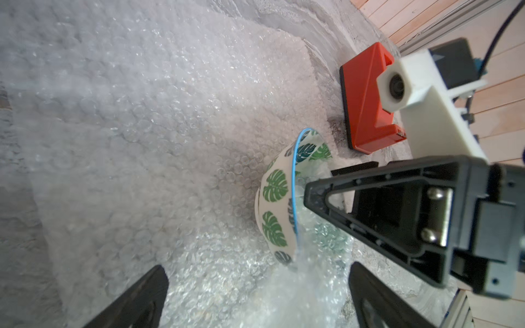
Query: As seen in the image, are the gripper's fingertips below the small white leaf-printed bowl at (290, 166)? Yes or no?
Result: Yes.
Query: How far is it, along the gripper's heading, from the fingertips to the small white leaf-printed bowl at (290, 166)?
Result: 4.7 cm.
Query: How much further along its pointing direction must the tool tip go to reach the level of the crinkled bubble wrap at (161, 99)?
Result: 9.7 cm.
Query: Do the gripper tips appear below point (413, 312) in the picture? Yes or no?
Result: No.
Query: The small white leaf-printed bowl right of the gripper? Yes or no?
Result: Yes.
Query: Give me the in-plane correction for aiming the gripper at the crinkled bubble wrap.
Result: Left 7.9 cm; up 6.6 cm.
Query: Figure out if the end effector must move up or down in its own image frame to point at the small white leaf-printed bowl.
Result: Up.
